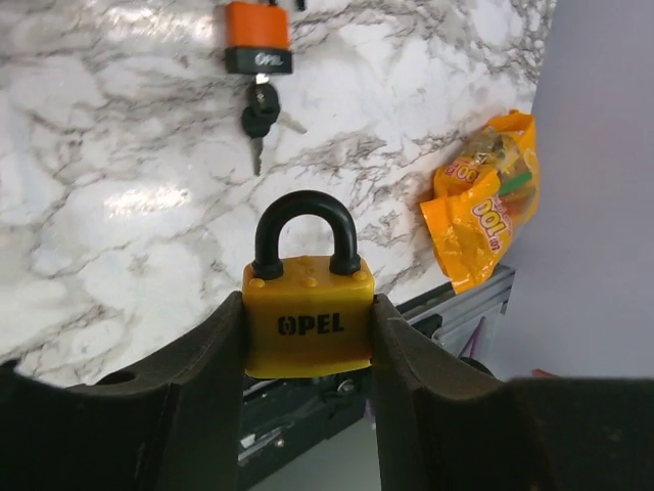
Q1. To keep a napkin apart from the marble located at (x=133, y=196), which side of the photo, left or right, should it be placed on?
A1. right

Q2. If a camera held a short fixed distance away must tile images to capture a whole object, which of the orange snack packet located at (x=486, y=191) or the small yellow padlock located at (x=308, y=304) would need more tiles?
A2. the orange snack packet

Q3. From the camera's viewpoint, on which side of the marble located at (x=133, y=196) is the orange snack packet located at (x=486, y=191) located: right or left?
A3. right

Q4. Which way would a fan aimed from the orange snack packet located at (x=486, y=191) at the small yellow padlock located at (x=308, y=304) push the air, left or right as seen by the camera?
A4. left

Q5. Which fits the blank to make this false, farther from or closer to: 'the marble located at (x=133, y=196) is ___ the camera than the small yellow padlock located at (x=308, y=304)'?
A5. closer to

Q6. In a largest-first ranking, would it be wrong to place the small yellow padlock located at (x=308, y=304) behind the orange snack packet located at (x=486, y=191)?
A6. no

